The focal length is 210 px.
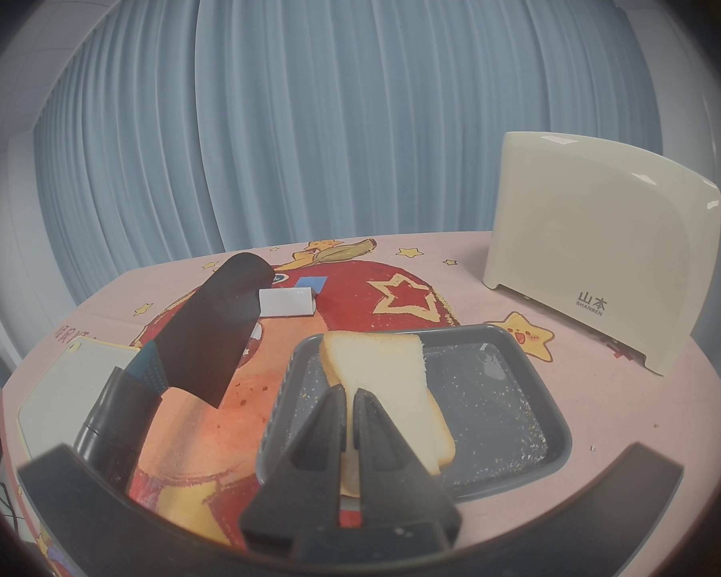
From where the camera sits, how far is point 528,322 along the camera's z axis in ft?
0.515

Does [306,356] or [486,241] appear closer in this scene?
[306,356]

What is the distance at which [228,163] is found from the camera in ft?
2.390

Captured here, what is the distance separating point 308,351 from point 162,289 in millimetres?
349

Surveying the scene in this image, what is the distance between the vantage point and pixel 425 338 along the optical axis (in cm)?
14.5

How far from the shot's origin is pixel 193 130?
61.8 cm

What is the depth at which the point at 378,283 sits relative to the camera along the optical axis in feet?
0.790

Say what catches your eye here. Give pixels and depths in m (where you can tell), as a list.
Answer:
- bread slice (396, 385)
- dark tray (499, 404): 0.098 m

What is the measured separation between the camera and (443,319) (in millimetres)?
176

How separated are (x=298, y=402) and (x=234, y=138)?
104.3cm

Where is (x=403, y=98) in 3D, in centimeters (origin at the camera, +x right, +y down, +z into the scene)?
(17.3, -73.1, 61.6)

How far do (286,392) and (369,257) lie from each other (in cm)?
23.6

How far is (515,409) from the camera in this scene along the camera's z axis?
0.304 feet

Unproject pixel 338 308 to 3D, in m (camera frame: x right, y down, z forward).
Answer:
(-0.022, 0.019, 0.204)

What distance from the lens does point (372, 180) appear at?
78.7 centimetres

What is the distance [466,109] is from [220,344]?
1.082 meters

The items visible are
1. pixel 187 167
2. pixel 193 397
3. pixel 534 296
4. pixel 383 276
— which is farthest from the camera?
pixel 187 167
